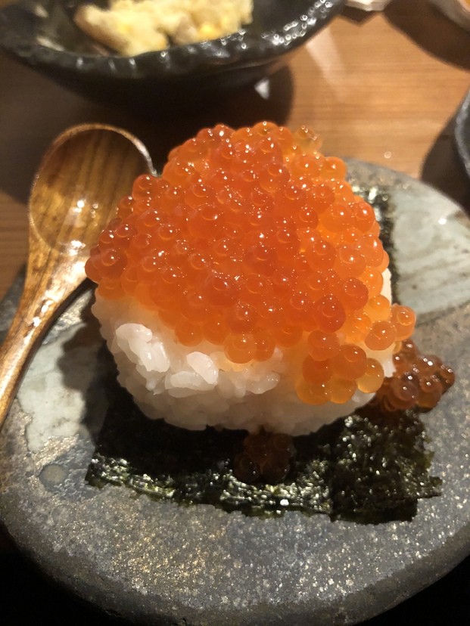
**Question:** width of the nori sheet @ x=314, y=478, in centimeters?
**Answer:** 8.3 cm.

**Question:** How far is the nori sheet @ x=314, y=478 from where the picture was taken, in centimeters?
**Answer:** 18.8 cm.

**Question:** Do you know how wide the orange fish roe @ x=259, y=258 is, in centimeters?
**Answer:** 7.2 cm.

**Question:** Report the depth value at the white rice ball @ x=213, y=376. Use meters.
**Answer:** 0.173 m.

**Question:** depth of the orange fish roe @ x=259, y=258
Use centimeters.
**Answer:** 17.1 cm.

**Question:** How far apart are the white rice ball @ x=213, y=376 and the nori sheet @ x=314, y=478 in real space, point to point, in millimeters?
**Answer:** 39 mm.

